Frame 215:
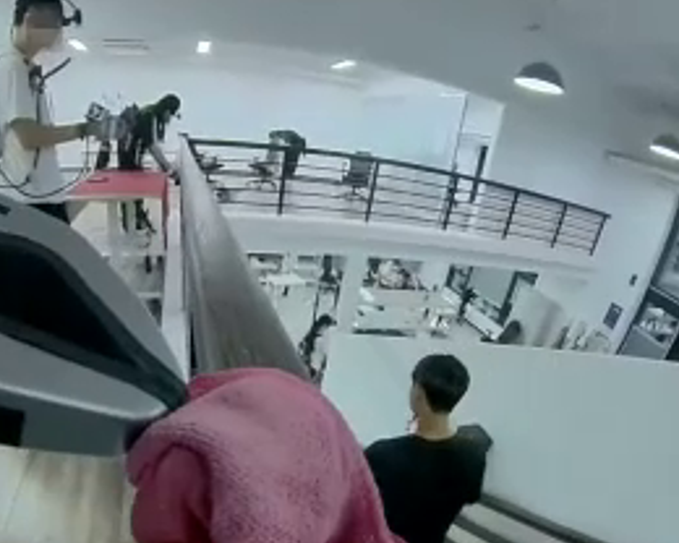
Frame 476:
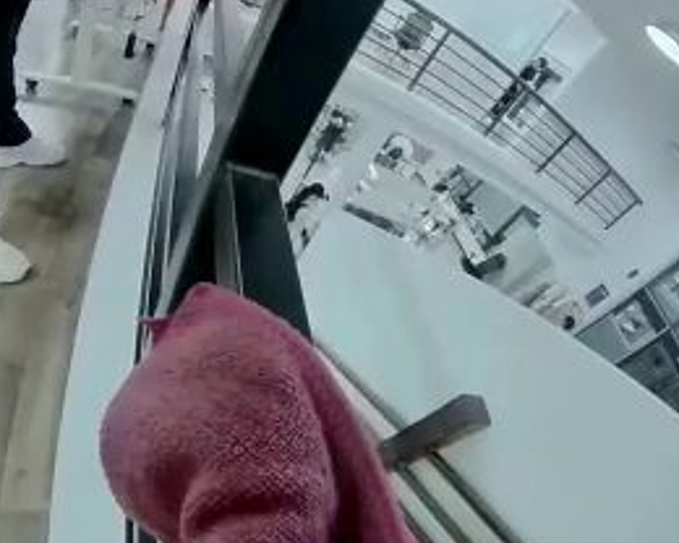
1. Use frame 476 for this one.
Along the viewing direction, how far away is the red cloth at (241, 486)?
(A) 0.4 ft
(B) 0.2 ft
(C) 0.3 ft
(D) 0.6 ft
C
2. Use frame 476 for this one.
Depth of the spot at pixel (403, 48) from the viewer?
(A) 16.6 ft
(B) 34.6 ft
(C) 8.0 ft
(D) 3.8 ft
A
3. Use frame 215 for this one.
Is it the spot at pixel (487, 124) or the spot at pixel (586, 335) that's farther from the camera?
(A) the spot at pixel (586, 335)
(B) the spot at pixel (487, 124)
A
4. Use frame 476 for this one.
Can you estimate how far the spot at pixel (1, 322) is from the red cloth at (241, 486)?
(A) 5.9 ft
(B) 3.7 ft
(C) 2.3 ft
B
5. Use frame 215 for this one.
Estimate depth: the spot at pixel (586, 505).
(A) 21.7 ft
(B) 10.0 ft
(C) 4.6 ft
C
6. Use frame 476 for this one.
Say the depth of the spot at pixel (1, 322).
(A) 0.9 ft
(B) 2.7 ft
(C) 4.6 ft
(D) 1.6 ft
B
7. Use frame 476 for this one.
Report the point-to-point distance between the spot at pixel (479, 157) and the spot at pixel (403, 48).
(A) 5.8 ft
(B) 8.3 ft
A
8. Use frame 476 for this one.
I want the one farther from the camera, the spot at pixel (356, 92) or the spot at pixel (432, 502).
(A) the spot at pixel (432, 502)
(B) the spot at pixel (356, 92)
B
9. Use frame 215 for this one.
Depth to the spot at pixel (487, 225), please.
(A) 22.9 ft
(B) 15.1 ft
A
